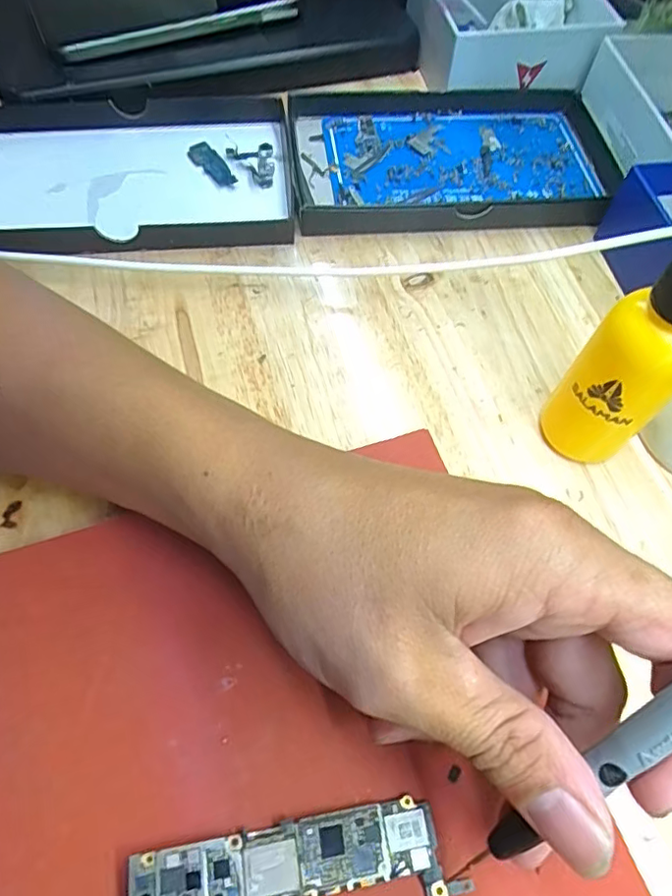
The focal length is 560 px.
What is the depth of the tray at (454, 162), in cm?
31.1
